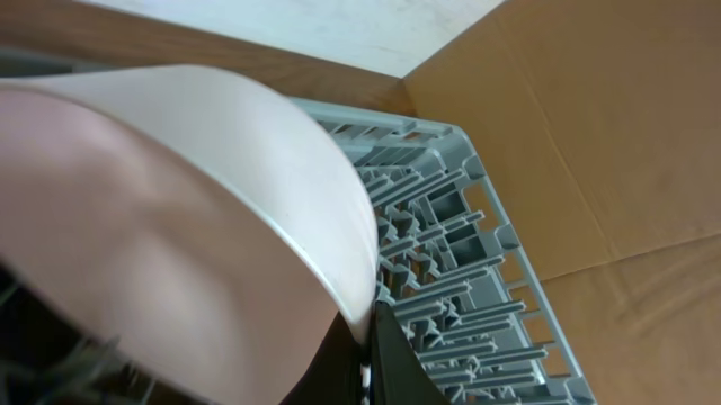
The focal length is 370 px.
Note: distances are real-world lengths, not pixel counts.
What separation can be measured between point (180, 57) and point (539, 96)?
1.550ft

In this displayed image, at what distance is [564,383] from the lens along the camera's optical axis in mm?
419

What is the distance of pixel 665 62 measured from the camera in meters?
0.45

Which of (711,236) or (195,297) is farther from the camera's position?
(711,236)

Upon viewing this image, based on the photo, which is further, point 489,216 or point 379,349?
point 489,216

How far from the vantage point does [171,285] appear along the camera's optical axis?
0.469 ft

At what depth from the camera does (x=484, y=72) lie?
57.0 centimetres

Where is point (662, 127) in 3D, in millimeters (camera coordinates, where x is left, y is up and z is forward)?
(-387, 92, 458)

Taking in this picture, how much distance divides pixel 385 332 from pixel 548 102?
1.812 ft

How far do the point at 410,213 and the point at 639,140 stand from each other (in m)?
0.32

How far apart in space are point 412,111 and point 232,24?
35.2 cm

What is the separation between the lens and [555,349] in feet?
1.40

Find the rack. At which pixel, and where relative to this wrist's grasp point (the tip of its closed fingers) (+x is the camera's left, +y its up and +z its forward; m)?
[451, 259], offset (-0.124, -0.042, 0.385)

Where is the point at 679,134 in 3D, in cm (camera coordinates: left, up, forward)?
(-40.1, 8.2, 45.0)

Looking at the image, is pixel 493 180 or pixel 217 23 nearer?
pixel 217 23

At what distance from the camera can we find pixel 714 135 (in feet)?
1.42

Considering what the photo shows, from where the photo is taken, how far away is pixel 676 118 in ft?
1.48

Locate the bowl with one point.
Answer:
(170, 226)

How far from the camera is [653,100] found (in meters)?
0.46
